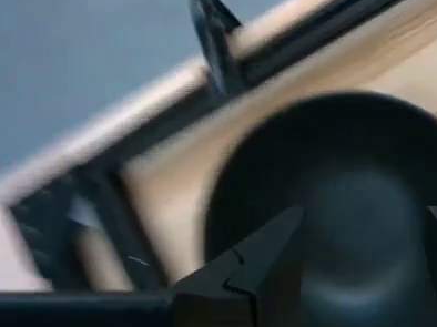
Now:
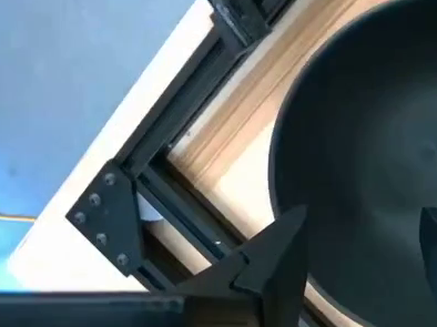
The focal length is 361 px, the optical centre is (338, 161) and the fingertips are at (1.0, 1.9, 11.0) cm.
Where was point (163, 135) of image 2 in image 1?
[122, 151]
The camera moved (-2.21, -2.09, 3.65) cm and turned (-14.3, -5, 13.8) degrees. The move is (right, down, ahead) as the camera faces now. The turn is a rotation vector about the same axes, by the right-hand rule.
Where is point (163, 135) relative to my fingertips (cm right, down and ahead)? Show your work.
Same point in image 1: (122, 151)
Lens distortion: small
Corrected for the turn = (122, 151) rotated by (14.3, 5, -13.8) degrees = (152, 110)
Disparity in y = 110 - 135 = -25 px
Pixels from centre = 110 - 161 = -51 px
Depth = (focal length * move down - pixels from centre * move ahead) / disparity = (361 * (-2.09) - (-51) * 3.65) / (-25) = (-754.49 - (-186.15)) / (-25) = -568.34 / (-25) = 22.7 cm
Right of the camera = (x - centre x) * depth / focal length = (163 - 338) * 22.7 / 361 = -11.0 cm
Down from the camera = (y - centre y) * depth / focal length = (135 - 161) * 22.7 / 361 = -1.6 cm
From the fingertips = (right, down, depth) - fingertips = (-11.0, -1.6, 22.7) - (1.0, 1.9, 11.0) = (-12.0, -3.5, 11.7) cm
Is that point where the fingertips would close? no
